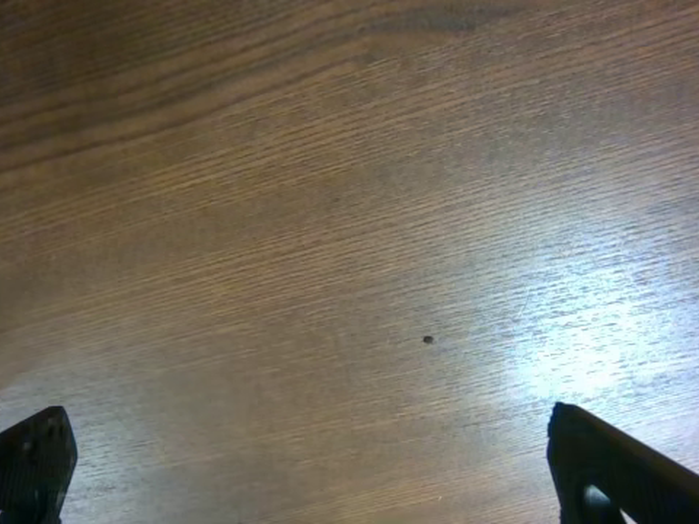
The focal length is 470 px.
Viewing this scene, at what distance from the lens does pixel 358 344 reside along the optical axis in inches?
9.74

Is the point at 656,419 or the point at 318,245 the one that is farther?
the point at 656,419

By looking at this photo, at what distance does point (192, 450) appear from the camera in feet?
0.865

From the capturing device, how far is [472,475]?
277 mm

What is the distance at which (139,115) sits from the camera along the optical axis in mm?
206

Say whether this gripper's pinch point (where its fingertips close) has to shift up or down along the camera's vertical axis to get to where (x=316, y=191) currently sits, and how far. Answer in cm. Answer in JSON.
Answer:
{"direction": "up", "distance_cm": 6.8}

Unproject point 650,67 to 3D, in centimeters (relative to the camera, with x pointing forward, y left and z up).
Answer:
(21.4, -12.7, 8.3)

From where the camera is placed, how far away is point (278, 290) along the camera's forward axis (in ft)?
0.774

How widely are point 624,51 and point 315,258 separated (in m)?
0.160

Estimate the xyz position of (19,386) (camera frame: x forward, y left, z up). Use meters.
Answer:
(0.246, 0.185, -0.070)

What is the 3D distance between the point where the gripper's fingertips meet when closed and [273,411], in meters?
0.173

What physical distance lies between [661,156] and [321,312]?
17.1 cm

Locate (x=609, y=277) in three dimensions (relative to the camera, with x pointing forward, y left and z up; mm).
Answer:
(243, -126, -7)

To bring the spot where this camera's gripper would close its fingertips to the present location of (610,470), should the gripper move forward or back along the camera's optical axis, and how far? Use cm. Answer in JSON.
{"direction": "back", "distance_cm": 1.8}

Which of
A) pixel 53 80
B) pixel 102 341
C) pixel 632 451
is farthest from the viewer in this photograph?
pixel 102 341

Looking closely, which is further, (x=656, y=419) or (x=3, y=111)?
(x=656, y=419)

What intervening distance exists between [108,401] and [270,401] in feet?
0.299

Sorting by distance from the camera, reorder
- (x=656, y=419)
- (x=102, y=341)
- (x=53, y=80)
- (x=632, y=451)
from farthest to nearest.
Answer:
(x=656, y=419), (x=102, y=341), (x=53, y=80), (x=632, y=451)

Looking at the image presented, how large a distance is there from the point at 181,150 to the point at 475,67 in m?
0.136

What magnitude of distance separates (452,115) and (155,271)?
0.160 meters

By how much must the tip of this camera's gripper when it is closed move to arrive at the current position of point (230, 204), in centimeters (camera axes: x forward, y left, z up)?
(12.7, 4.7, 6.2)

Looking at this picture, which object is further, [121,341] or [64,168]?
[121,341]

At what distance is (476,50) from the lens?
0.207m

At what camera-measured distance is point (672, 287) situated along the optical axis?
0.809ft

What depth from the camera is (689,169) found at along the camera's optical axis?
22.8 centimetres

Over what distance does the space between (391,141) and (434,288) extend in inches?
2.96

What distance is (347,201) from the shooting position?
224mm
